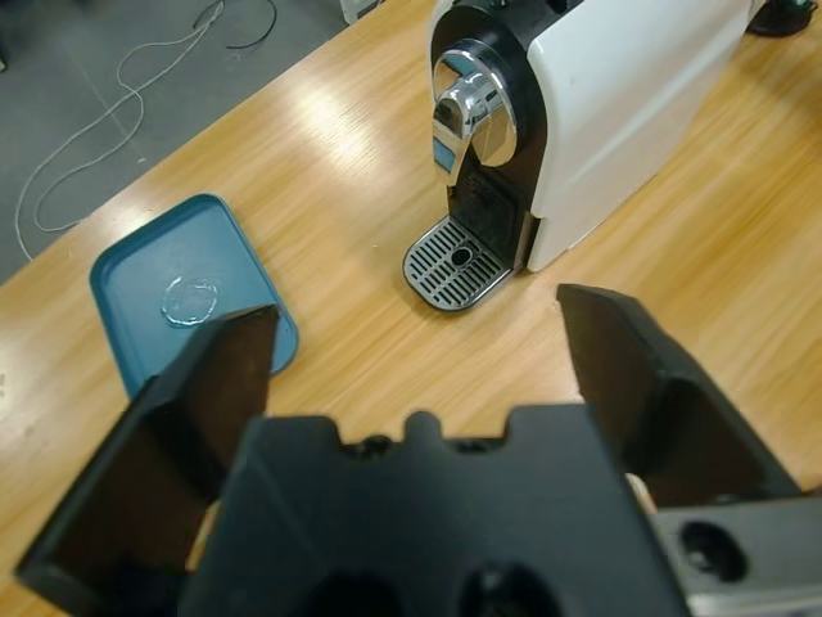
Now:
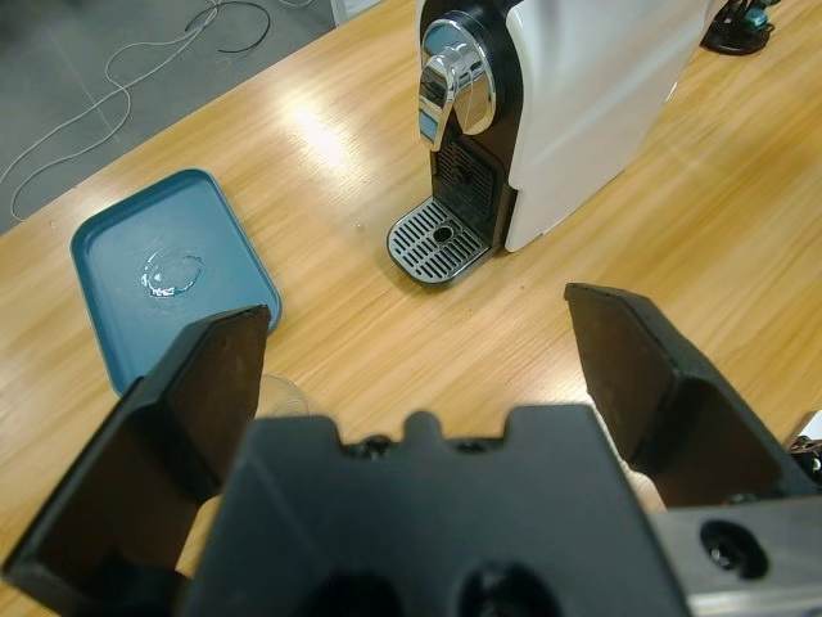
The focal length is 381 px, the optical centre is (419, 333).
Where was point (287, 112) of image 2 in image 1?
[297, 126]
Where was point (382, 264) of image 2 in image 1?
[399, 287]
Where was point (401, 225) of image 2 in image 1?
[417, 248]
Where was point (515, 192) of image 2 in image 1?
[538, 220]
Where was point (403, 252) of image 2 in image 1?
[420, 277]
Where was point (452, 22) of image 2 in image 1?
[465, 53]
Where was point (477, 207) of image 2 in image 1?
[496, 230]
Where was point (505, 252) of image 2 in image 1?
[527, 272]
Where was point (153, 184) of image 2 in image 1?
[166, 211]
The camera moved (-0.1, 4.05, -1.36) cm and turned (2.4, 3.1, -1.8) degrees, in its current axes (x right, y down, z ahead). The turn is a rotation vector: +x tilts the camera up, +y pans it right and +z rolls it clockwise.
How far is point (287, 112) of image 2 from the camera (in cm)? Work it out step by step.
Match in image 1: (297, 126)
Lens distortion: small
Corrected for the turn = (297, 126) rotated by (-2.4, -3.1, 1.8) degrees = (283, 139)
Parallax in y = 139 - 112 = 27 px
Pixels from centre = 139 - 333 = -194 px
Depth = (focal length * move down - pixels from centre * move ahead) / parallax = (381 * 4.05 - (-194) * (-1.36)) / 27 = (1543.05 - 263.84) / 27 = 1279.21 / 27 = 47.4 cm
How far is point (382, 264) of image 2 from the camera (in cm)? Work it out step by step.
Match in image 1: (399, 287)
Lens distortion: small
Corrected for the turn = (399, 287) rotated by (-2.4, -3.1, 1.8) degrees = (380, 302)
Parallax in y = 302 - 264 = 38 px
Pixels from centre = 302 - 333 = -31 px
Depth = (focal length * move down - pixels from centre * move ahead) / parallax = (381 * 4.05 - (-31) * (-1.36)) / 38 = (1543.05 - 42.16) / 38 = 1500.89 / 38 = 39.5 cm
